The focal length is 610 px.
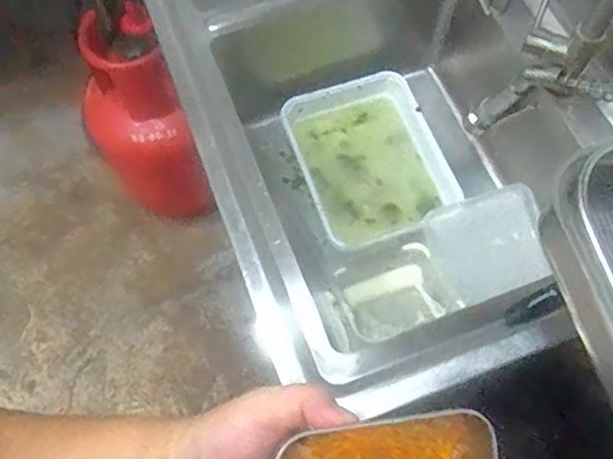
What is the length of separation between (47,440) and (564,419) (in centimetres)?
99.7

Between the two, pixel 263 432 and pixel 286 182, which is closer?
pixel 263 432

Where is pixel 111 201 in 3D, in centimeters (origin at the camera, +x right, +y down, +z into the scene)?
(-50.7, -7.3, 158.5)

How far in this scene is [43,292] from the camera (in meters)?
1.50

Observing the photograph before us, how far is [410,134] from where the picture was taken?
1.04 meters

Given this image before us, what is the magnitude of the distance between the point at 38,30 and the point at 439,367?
1.50 metres

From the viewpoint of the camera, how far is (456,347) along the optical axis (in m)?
0.69

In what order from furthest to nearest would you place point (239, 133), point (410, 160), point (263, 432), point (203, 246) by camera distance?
point (203, 246) → point (410, 160) → point (239, 133) → point (263, 432)

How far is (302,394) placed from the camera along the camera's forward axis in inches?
13.77

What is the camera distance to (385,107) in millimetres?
1061

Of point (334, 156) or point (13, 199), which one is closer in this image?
point (334, 156)

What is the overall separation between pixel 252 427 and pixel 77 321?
4.090 feet

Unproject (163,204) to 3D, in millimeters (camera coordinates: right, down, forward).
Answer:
(-366, -64, 1561)

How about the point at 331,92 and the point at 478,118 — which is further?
the point at 331,92

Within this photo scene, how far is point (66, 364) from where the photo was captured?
143.3 cm

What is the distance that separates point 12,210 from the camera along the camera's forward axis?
161.0cm

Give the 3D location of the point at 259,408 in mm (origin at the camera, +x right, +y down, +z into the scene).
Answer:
(-27, 103, 351)

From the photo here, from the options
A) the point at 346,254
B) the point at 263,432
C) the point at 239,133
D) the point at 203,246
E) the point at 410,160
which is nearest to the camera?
the point at 263,432

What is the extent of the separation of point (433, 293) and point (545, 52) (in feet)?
1.26

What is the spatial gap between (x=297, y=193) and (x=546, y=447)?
2.128 ft

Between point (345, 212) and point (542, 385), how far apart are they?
0.52 m

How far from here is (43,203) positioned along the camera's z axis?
5.310ft

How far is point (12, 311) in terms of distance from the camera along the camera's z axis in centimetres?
148.0
